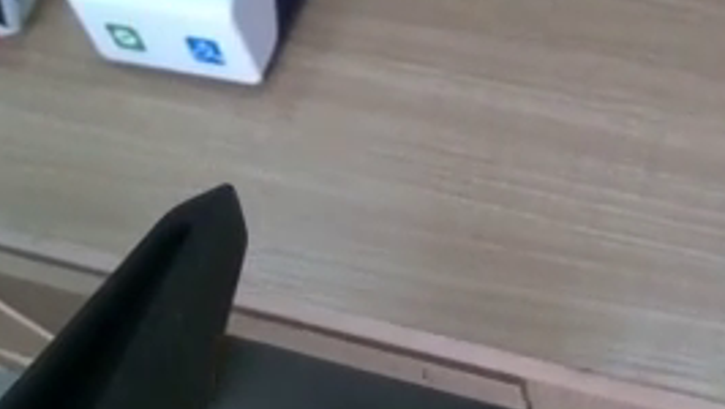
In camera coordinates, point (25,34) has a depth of 52.3 cm.
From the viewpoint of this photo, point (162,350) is 9.9 cm away.
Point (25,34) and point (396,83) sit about 20.9 cm from each other.
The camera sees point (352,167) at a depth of 43.6 cm.
